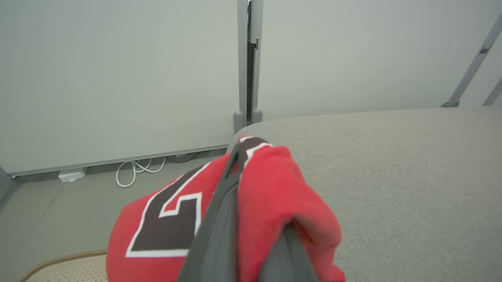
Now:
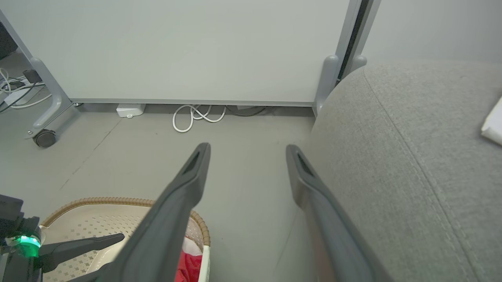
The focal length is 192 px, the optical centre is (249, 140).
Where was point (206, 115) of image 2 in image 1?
[147, 167]
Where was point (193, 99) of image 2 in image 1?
[134, 156]
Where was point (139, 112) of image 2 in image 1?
[81, 175]
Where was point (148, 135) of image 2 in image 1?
[93, 195]
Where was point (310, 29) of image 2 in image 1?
[217, 97]
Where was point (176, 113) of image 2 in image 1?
[119, 170]
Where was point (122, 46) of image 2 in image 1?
[63, 123]
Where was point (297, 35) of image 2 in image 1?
[208, 101]
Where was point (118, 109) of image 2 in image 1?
[60, 176]
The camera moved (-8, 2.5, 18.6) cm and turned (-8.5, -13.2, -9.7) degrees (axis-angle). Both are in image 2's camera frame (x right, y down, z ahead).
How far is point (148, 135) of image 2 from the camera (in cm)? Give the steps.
In image 1: (93, 195)
Lens distortion: small
With the camera's turn undone = (93, 195) rotated by (8.5, 13.2, 9.7) degrees = (154, 141)
Parallax in x = 154 - 148 = 6 px, too small to triangulate
Estimated depth ≈ 66.8 cm
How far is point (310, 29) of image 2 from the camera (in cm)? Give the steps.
In image 1: (217, 97)
Lens distortion: small
With the camera's turn undone = (217, 97) rotated by (8.5, 13.2, 9.7) degrees = (271, 65)
Parallax in x = 271 - 310 = -39 px
Pixels from centre = 271 - 249 = 22 px
Depth = (focal length × move right - pixels from centre × move ahead) / parallax = (192 × (-8) - 22 × 18.6) / (-39) = (-1536 - 409.2) / (-39) = -1945.2 / (-39) = 49.9 cm
